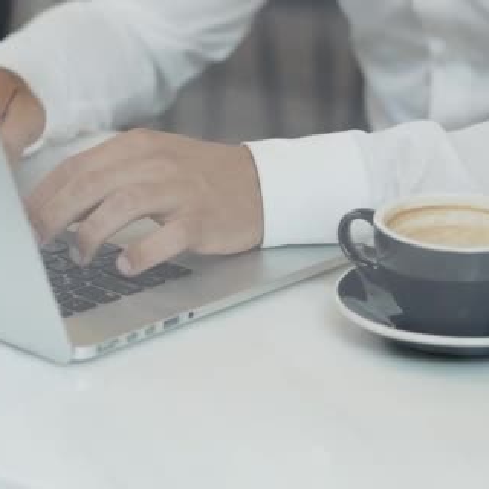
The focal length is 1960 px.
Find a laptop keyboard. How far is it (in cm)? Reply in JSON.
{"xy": [98, 278], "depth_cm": 122.8}
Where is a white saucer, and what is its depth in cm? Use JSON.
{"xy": [384, 309], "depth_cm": 118.4}
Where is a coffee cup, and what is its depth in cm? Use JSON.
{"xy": [450, 260], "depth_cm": 113.5}
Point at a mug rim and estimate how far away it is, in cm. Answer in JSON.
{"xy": [462, 200], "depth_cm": 122.1}
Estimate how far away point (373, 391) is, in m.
1.12
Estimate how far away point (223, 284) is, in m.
1.24
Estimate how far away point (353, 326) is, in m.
1.20
